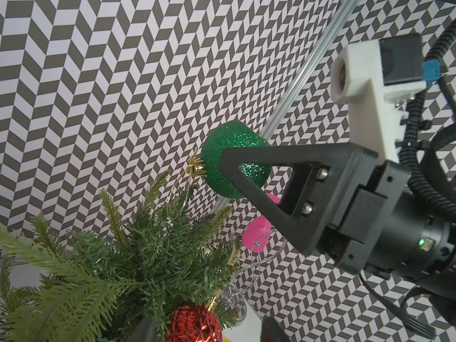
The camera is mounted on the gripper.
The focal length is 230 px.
The forward distance from the fingertips along the gripper's axis to the green bauble is 10.1 centimeters.
The forward distance from the fingertips along the gripper's axis to the red patterned ornament is 4.8 centimeters.
The lateral offset of the green bauble from the gripper fingertips is 2.7 centimeters right.
Lining the jaws up with the red patterned ornament requires a translation of 0.2 centimeters left and 8.2 centimeters down.
